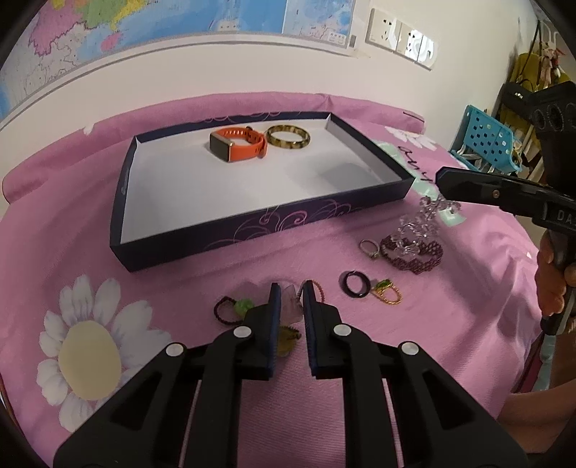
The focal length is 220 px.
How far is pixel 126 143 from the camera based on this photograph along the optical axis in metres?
0.224

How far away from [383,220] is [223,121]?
0.233 metres

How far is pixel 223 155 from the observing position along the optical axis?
0.228 metres

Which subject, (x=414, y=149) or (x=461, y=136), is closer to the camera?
(x=414, y=149)

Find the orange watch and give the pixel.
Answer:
(238, 144)

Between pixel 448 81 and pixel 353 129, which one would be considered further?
pixel 448 81

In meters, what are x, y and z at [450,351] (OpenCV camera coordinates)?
(0.128, 0.095, 0.123)

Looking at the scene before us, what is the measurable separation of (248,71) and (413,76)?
420 millimetres

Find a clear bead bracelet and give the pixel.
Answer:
[425, 220]

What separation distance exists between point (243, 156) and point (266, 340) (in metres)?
0.203

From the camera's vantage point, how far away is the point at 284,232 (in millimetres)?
180

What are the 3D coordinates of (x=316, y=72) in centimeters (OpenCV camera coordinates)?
(4.8, -30.0, 33.3)

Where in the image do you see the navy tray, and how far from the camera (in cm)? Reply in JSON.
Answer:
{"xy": [252, 230], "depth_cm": 16.3}

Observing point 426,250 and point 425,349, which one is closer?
point 425,349

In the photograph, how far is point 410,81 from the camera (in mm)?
405

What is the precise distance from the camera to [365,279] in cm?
16.0

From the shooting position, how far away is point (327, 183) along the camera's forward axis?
9.18 inches

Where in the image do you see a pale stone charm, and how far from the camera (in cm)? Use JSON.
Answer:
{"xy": [291, 299], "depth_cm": 12.8}

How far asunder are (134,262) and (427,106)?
0.744m

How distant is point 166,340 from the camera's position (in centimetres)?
10.9

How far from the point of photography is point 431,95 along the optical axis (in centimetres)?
45.9
